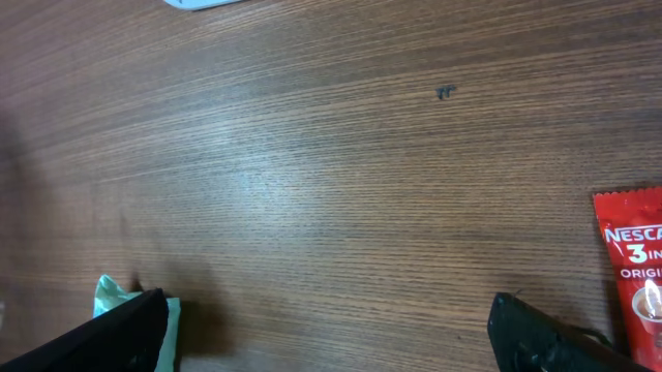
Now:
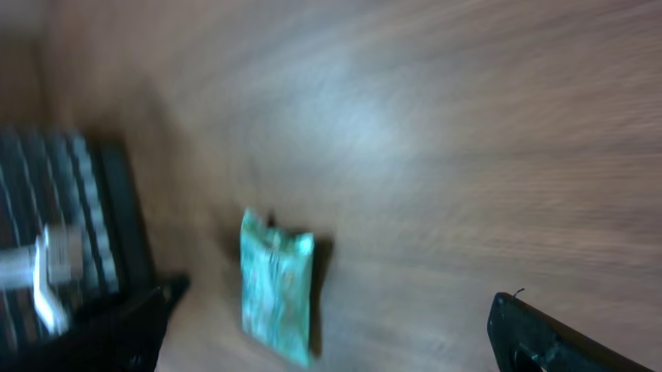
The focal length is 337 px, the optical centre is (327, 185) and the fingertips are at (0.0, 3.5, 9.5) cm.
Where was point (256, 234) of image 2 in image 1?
[114, 298]
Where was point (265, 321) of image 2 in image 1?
out of view
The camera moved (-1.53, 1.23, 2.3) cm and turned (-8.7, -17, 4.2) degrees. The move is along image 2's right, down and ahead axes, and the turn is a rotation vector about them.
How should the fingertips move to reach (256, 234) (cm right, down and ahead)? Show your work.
In image 1: (114, 298)
Lens distortion: small, but the parallax is too slight for a reliable depth
Depth by eye: about 28.9 cm
Right of the camera = (x - centre x) * depth / focal length = (256 - 327) * 28.9 / 337 = -6.1 cm
Down from the camera = (y - centre y) * depth / focal length = (234 - 185) * 28.9 / 337 = 4.2 cm
Offset = (right, down, depth) - fingertips = (-6.1, 4.2, 28.9) - (0.0, 3.5, 9.5) = (-6.1, 0.7, 19.4) cm
If I closed now, would that point be between the fingertips? no
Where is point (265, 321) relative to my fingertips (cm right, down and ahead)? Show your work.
In image 1: out of view, so can't triangulate
Depth by eye: about 29.4 cm
Right of the camera: about -5.5 cm
Down from the camera: about 12.0 cm
Offset = (right, down, depth) - fingertips = (-5.5, 12.0, 29.4) - (0.0, 3.5, 9.5) = (-5.5, 8.5, 19.9) cm
If I closed now, would that point be between the fingertips? no
